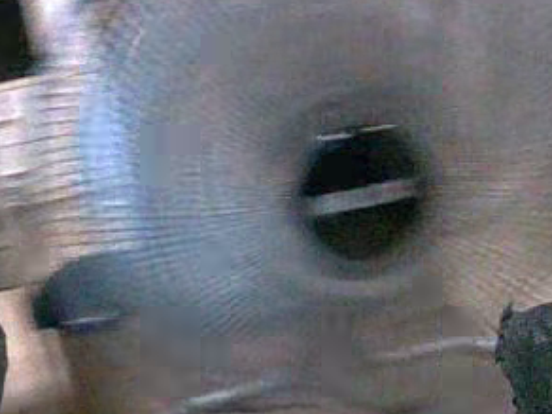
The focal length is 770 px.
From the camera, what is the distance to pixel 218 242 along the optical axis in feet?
1.644

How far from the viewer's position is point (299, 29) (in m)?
0.487

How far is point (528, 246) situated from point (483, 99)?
10.9cm

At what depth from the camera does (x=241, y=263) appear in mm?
506

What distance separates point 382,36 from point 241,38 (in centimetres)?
8.7

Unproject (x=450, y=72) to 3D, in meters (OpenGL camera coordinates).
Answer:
(0.108, 0.083, -0.497)

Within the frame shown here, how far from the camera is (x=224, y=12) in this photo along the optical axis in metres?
0.483

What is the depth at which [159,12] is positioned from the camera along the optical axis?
481mm

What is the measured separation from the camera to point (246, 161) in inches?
19.54

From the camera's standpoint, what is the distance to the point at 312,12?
486 millimetres

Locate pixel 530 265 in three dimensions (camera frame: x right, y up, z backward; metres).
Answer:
(0.172, -0.041, -0.540)

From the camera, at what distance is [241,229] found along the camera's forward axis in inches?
19.88

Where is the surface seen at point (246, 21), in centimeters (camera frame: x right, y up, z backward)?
(-1.9, 11.4, -48.4)

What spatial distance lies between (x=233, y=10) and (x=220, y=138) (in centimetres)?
7.9

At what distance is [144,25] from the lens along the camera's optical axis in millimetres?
481
